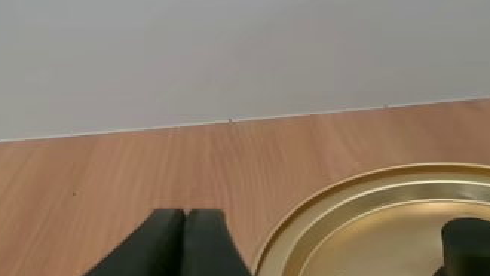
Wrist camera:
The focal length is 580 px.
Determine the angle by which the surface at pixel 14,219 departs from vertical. Roughly 90°
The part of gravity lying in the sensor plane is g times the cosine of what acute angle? Roughly 30°
